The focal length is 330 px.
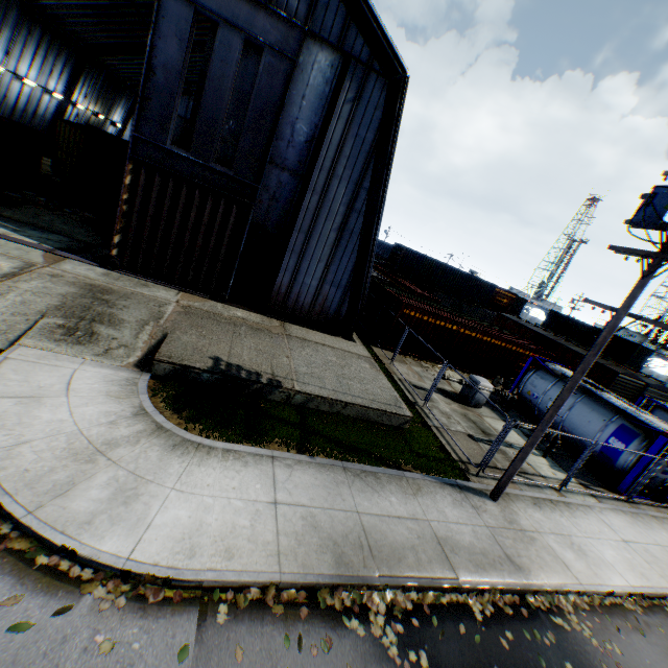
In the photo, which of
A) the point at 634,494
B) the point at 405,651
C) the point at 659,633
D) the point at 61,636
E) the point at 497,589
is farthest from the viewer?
the point at 634,494

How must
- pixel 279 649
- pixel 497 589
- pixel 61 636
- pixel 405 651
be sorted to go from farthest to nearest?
pixel 497 589 → pixel 405 651 → pixel 279 649 → pixel 61 636

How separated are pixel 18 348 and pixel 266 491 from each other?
6.85 metres

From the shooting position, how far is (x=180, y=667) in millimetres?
4148

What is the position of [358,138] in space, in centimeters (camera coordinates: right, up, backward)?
(99, 792, -1352)

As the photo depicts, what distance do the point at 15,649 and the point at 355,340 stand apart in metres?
14.3

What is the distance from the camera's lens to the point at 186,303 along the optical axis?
13.1 metres

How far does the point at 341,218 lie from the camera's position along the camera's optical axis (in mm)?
14594

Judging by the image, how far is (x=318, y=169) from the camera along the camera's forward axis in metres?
13.7

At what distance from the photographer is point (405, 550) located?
6836 mm

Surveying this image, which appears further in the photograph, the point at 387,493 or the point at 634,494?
the point at 634,494

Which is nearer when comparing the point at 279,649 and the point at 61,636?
the point at 61,636

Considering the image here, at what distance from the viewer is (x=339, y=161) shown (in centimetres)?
1370

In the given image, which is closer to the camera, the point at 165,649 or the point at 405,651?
the point at 165,649

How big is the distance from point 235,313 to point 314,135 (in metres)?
7.80

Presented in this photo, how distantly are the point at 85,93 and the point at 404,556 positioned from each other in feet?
169

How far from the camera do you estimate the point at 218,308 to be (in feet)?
45.5

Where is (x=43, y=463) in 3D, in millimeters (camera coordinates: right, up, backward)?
(-4889, -2185, -5617)

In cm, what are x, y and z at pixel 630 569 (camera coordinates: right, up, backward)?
(814, -645, -916)

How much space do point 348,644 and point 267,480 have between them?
3.07m

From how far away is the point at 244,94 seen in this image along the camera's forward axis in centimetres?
1216

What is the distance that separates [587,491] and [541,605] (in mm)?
6922

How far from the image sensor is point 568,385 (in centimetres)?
853
